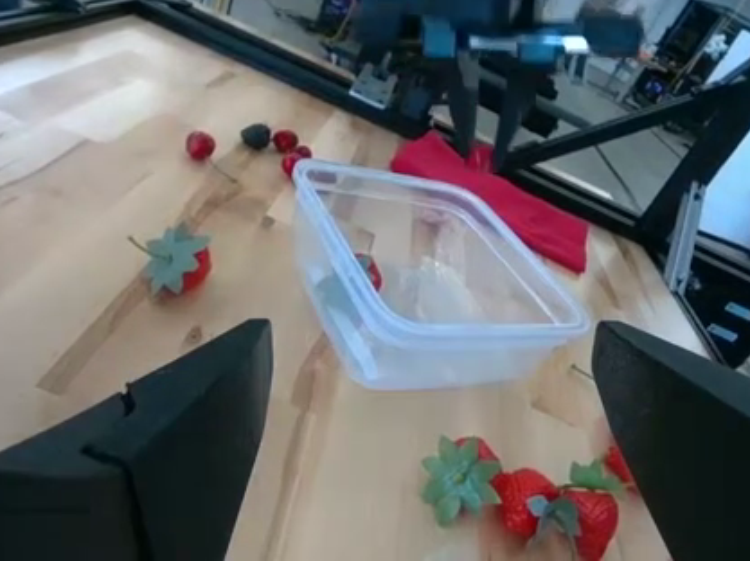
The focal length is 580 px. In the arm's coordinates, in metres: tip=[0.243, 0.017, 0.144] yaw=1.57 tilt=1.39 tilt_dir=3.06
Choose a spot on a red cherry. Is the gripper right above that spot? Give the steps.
Red cherry: pixel (200, 141)
Spot straight below the gripper: below the image
Gap right in the image ≈ -0.106 m
Gap up in the image ≈ 0.363 m
Image right, in the arm's axes = (cos(yaw), sin(yaw)) = (cos(1.57), sin(1.57)) = (0.001, 1.000)
Image up, in the arm's axes = (-sin(yaw), cos(yaw)) = (-1.000, 0.001)
Move = gap right × image right + gap up × image up = -0.106 × (0.001, 1.000) + 0.363 × (-1.000, 0.001) = (-0.363, -0.106) m
New position = tip + move = (0.243, 0.017) + (-0.363, -0.106) = (-0.120, -0.089) m
Distance to move = √((-0.363)² + (-0.106)²) = 0.378 m
Lined up (within 0.02 m)? 0.378 ≥ 0.02, so no
